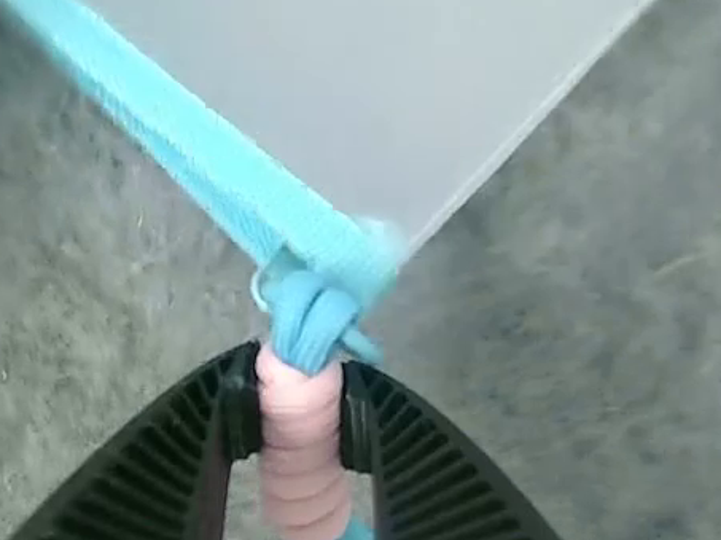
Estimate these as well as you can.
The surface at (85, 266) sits 0.208m from the camera.
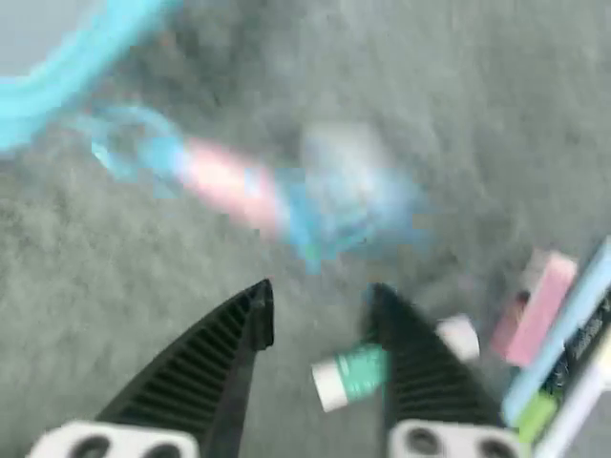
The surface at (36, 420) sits 0.200m from the camera.
